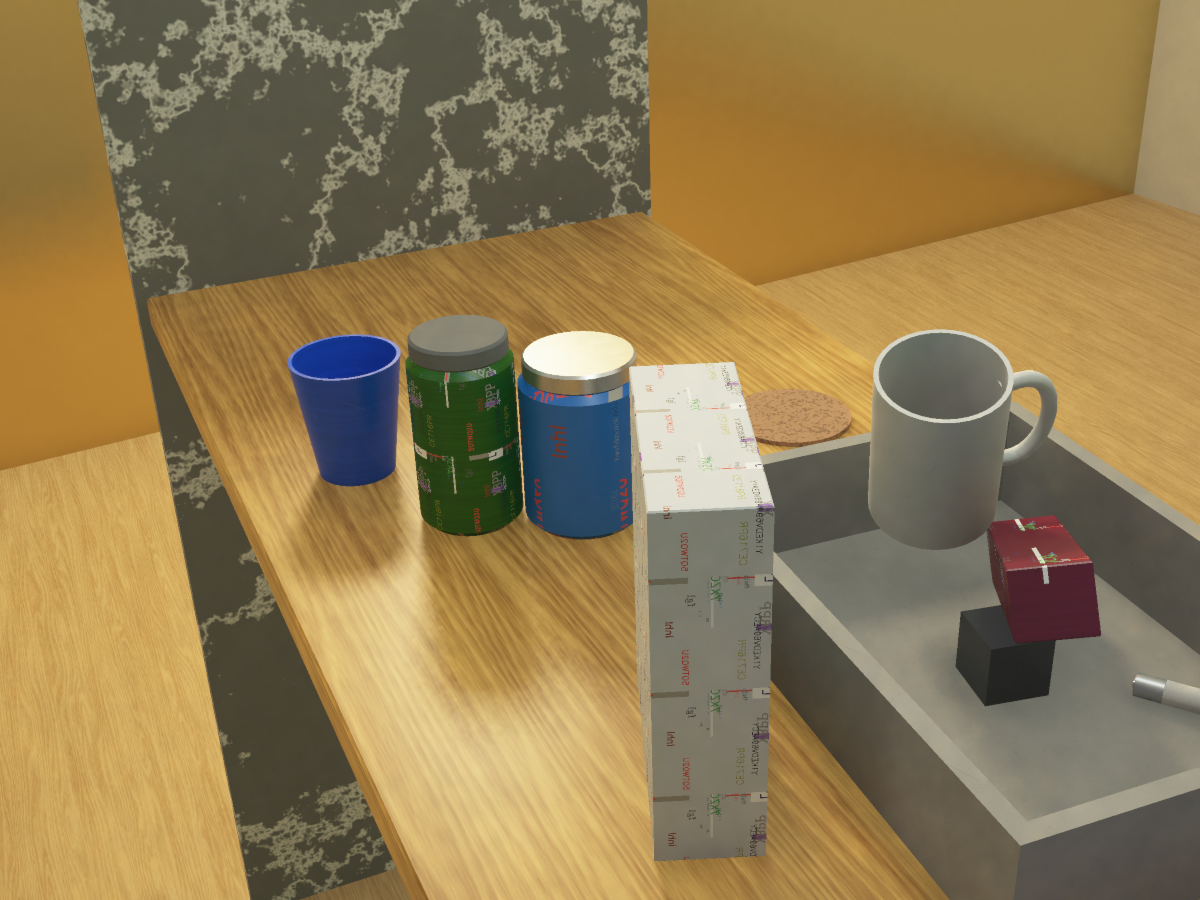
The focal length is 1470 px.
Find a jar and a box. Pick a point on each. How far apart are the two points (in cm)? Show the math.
Jar: at (464, 424), depth ≈ 100.9 cm
Box: at (701, 609), depth ≈ 68.9 cm
Gap in the image plane ≈ 16.8 cm
Depth gap = 100.9 - 68.9 = 32.0 cm
Straight-line distance = √(gap in the image plane² + depth gap²) = √(16.8² + 32.0²) = 36.1 cm
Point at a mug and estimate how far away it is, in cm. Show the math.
Pixel: (945, 458)
Opposite edges: (883, 530), (993, 345)
Apparent span = √((993 - 883)² + (530 - 345)²) = 215 px
Actual span ≈ 13.4 cm
Depth = focal length × actual span / apparent span = 1470 × 13.4 / 215 = 91.6 cm
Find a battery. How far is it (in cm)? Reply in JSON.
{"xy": [1167, 692], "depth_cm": 84.8}
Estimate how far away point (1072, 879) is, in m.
0.681
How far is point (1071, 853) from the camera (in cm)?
67.3
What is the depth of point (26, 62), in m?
2.706
